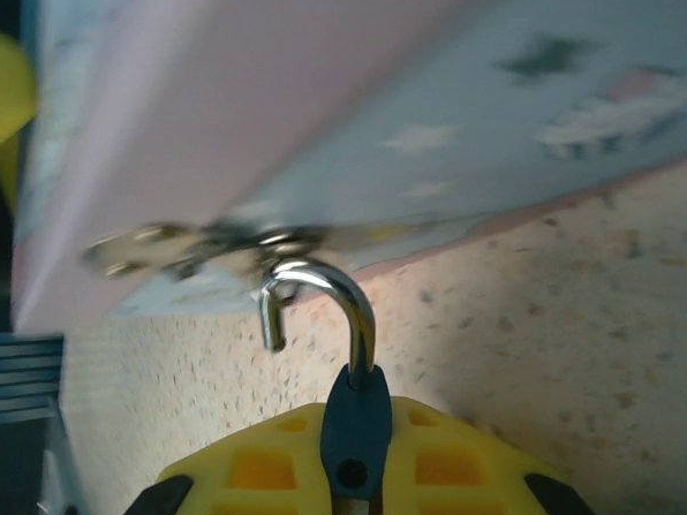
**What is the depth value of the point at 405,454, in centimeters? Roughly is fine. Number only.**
7

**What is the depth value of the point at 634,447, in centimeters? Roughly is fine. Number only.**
7

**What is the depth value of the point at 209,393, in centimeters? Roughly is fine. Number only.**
20

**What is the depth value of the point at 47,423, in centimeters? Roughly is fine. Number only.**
62

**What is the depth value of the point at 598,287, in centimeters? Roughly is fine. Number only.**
8

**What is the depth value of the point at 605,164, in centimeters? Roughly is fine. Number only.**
7

